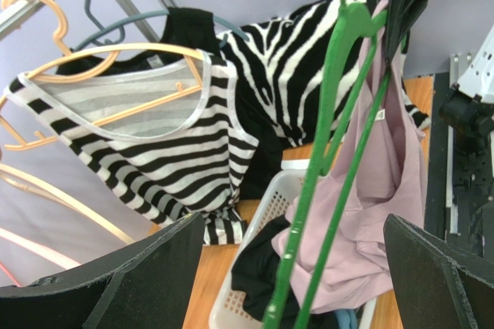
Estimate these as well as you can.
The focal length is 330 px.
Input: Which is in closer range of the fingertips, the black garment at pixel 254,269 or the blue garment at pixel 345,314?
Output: the blue garment
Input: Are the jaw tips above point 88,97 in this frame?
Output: no
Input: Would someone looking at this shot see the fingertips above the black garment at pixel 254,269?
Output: yes
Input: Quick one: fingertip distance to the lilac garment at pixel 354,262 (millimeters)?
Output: 368mm
